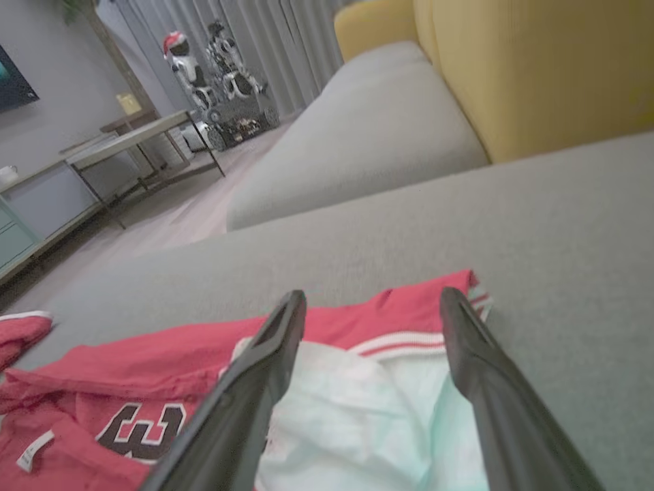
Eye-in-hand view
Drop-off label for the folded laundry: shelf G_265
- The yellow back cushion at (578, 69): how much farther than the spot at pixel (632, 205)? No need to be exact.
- How much farther the yellow back cushion at (578, 69) is than the spot at pixel (632, 205) from the camera: 185 millimeters.
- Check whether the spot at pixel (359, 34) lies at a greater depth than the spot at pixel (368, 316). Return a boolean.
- True
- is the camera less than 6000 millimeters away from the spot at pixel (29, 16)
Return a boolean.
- True
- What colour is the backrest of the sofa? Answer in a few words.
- Mustard yellow
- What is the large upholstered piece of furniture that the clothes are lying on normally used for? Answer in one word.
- Sitting
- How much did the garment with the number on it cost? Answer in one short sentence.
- The photo doesn't show its price, so I can't tell.
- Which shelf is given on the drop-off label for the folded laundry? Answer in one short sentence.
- The label gives shelf G_265.
